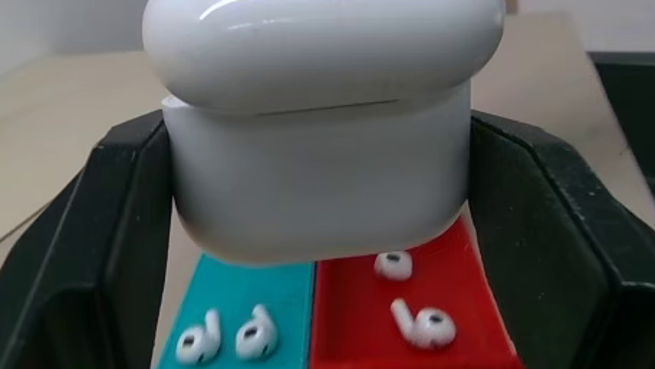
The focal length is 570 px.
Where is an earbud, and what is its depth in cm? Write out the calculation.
Pixel: (200, 341)
Edge pixels: (179, 360), (220, 327)
Size in pixels = sqrt((220 - 179)^2 + (360 - 327)^2) = 53 px
Real size: about 2.2 cm
Distance from the camera = focal length * real size / size in pixels = 570 * 2.2 / 53 = 23.7 cm
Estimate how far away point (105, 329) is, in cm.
6.2
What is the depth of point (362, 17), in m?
0.076
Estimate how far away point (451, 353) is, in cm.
21.6
